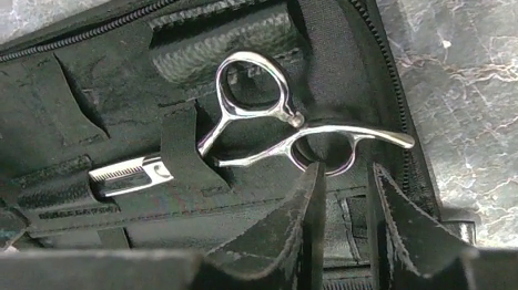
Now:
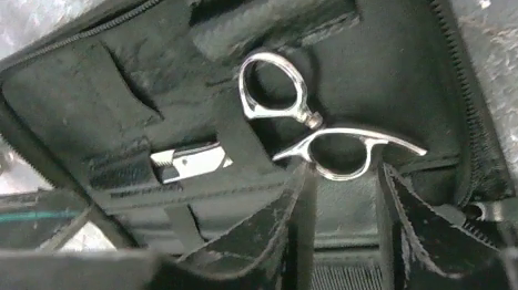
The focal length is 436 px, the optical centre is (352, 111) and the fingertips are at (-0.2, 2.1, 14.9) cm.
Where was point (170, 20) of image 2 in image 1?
[130, 41]
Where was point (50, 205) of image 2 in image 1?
out of view
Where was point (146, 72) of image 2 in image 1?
[98, 90]
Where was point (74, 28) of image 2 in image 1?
[28, 41]
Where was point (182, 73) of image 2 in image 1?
[135, 93]
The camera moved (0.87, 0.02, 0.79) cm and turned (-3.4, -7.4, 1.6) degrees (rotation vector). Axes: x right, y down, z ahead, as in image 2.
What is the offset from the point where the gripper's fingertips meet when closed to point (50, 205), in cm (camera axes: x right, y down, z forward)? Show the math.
Match in image 1: out of view, so can't triangulate
Estimated depth: about 18.9 cm
Right of the camera: about -13.3 cm
Down from the camera: about 4.1 cm
From the fingertips = (right, down, depth) - fingertips = (-13.3, 4.1, 18.9) - (-0.2, 2.1, 14.9) = (-13.1, 2.0, 4.0) cm
Between the fingers? no
